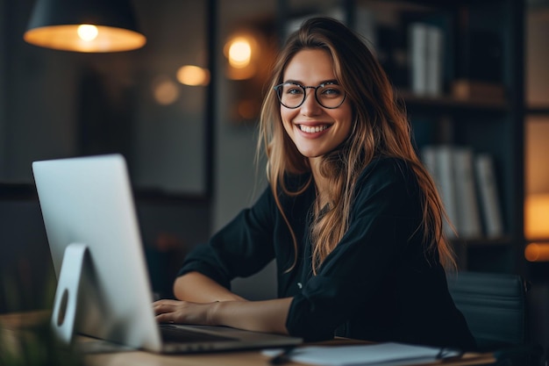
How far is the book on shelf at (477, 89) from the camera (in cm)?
331.2
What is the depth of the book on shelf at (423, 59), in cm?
318.4
